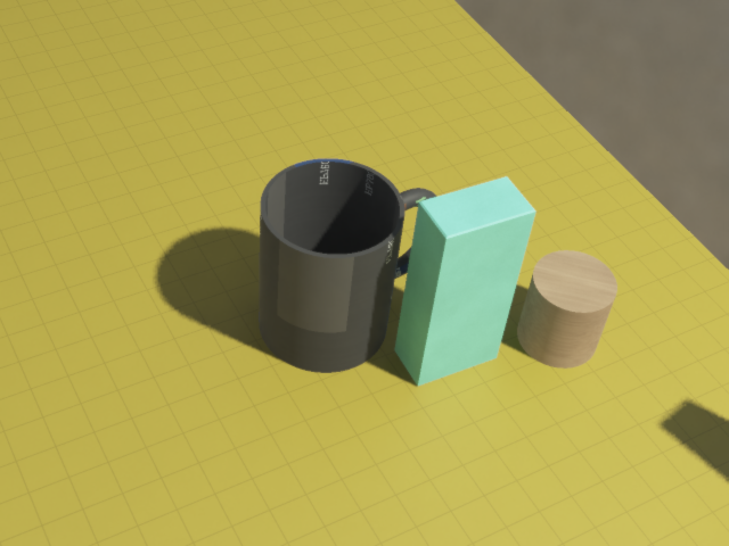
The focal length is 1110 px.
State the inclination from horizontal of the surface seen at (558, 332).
90°.

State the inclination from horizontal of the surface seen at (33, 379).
0°.

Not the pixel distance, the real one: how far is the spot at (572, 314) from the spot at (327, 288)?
13.1 cm.

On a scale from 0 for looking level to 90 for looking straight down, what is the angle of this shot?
47°.

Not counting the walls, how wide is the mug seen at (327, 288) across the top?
6.7 cm.

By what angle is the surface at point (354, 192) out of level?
90°.

